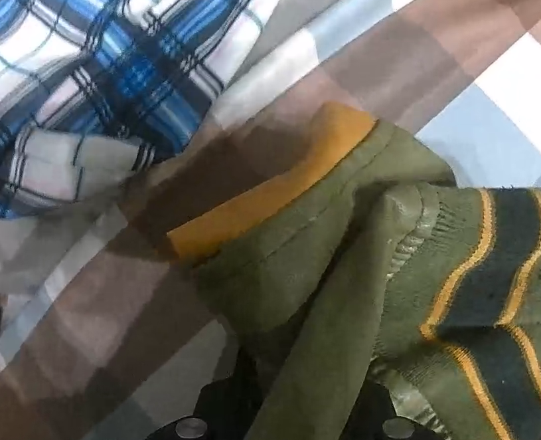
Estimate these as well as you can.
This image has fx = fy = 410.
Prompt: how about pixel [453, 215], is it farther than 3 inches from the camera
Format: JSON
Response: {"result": true}

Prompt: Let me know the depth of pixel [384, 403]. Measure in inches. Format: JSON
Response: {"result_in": 3}

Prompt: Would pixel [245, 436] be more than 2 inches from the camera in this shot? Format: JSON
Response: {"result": true}

